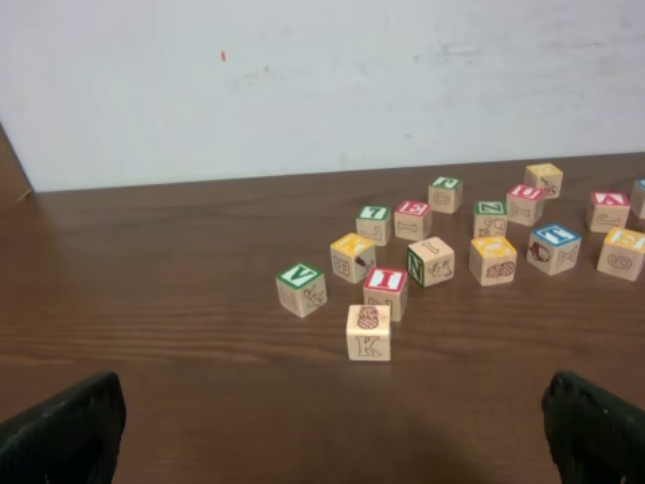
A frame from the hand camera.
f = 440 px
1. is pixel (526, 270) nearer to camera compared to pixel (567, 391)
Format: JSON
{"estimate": false}
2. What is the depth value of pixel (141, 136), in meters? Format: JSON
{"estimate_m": 0.627}
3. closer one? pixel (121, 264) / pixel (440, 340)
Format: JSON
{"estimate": "pixel (440, 340)"}
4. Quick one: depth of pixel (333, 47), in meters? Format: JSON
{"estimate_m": 0.540}
